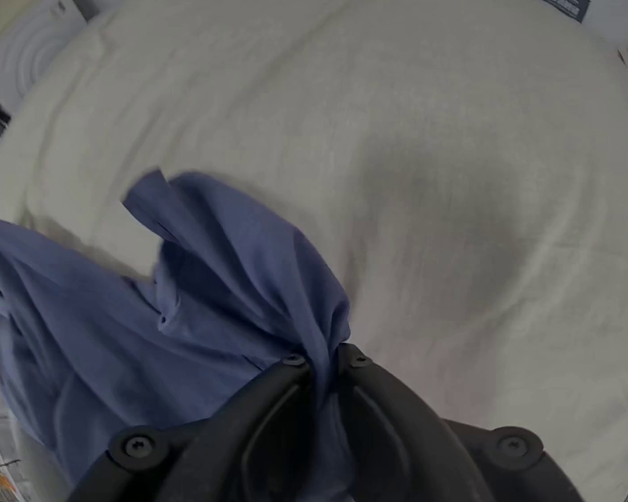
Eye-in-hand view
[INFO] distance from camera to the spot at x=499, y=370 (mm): 114
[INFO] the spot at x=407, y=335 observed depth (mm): 128
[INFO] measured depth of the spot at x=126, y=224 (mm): 172
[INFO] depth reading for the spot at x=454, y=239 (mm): 135
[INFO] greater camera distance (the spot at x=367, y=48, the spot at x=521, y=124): spot at x=367, y=48
